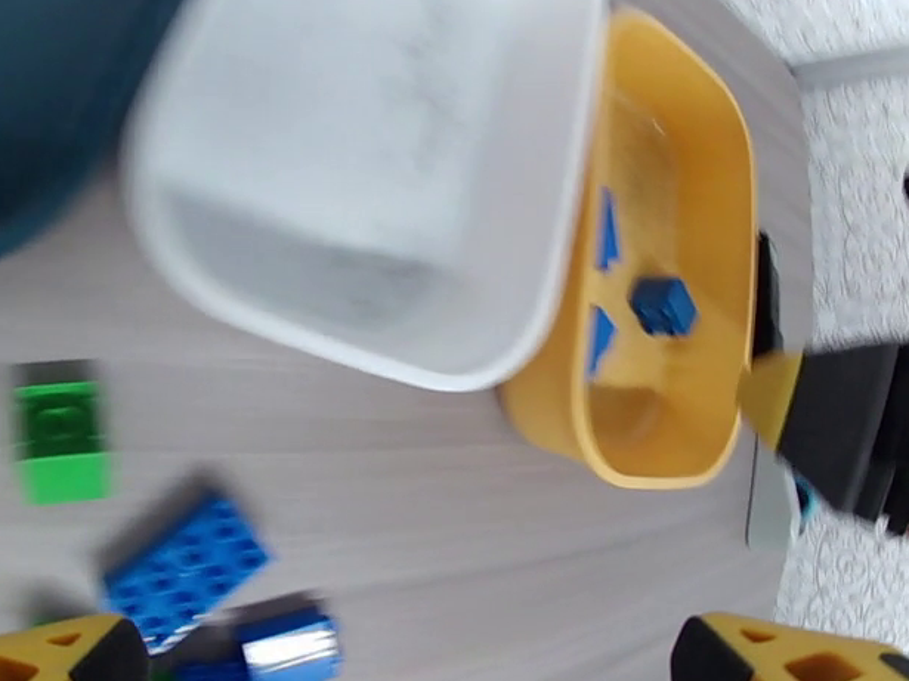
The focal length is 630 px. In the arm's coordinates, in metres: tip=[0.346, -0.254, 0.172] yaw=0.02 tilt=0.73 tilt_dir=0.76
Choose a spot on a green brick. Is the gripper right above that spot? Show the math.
Green brick: pixel (61, 440)
Going straight down, the gripper lands at: (159, 492)
Gap right in the image ~ -0.040 m
Gap up in the image ~ 0.024 m
Image right, in the arm's axes = (cos(yaw), sin(yaw)) = (cos(0.02), sin(0.02)) = (1.000, 0.020)
Image up, in the arm's axes = (-sin(yaw), cos(yaw)) = (-0.020, 1.000)
Move = gap right * image right + gap up * image up = -0.040 * (1.000, 0.020) + 0.024 * (-0.020, 1.000) = (-0.040, 0.023) m
Target = tip + move = (0.346, -0.254) + (-0.040, 0.023) = (0.306, -0.231) m
Distance to move = sqrt((-0.040)**2 + 0.023**2) = 0.046 m
Lined up (within 0.02 m)? 0.046 >= 0.02, so no
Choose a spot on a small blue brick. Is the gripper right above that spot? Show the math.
Small blue brick: pixel (209, 556)
Going straight down, the gripper lands at: (159, 492)
Gap right in the image ~ 0.013 m
Gap up in the image ~ -0.022 m
Image right, in the arm's axes = (cos(yaw), sin(yaw)) = (cos(0.02), sin(0.02)) = (1.000, 0.020)
Image up, in the arm's axes = (-sin(yaw), cos(yaw)) = (-0.020, 1.000)
Move = gap right * image right + gap up * image up = 0.013 * (1.000, 0.020) + (-0.022) * (-0.020, 1.000) = (0.013, -0.022) m
Target = tip + move = (0.346, -0.254) + (0.013, -0.022) = (0.359, -0.276) m
Distance to move = sqrt(0.013**2 + (-0.022)**2) = 0.026 m
Lined up (within 0.02 m)? 0.026 >= 0.02, so no
